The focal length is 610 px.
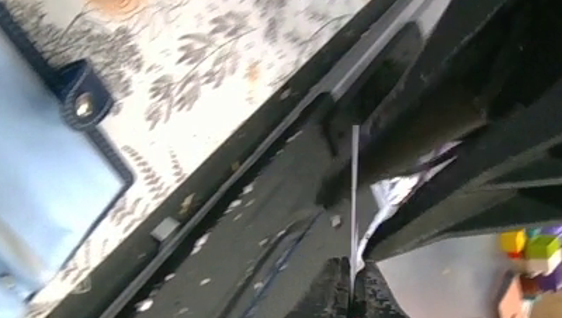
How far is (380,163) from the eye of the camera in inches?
7.46

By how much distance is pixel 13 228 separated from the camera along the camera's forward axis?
0.251m

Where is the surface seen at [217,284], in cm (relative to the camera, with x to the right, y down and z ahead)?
(-3.6, 7.4, 35.7)

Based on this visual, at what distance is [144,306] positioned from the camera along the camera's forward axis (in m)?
0.315

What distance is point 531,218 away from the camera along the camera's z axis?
7.19 inches

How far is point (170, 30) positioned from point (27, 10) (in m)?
0.080

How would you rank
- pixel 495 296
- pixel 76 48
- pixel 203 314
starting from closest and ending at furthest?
pixel 76 48 → pixel 203 314 → pixel 495 296

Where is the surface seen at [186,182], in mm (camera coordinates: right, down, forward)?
(-51, 13, 343)

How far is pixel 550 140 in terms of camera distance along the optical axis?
0.466ft

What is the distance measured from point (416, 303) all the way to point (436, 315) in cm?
5.5

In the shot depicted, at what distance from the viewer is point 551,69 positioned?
0.175 meters

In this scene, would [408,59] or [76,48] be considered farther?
[408,59]

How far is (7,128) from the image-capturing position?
252 millimetres

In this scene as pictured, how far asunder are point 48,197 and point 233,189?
0.425 ft

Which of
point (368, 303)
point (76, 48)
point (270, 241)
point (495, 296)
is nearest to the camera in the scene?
point (368, 303)

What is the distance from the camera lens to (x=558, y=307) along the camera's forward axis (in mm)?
3035

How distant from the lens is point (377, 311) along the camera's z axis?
10.1cm

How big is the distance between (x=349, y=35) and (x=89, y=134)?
0.266m

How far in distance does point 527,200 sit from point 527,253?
72.7 cm

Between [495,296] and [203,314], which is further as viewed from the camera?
[495,296]

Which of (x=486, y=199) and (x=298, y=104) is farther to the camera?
(x=298, y=104)

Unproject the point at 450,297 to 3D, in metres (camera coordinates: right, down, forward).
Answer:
(0.190, 0.155, 0.651)

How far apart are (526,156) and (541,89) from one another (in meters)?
0.042
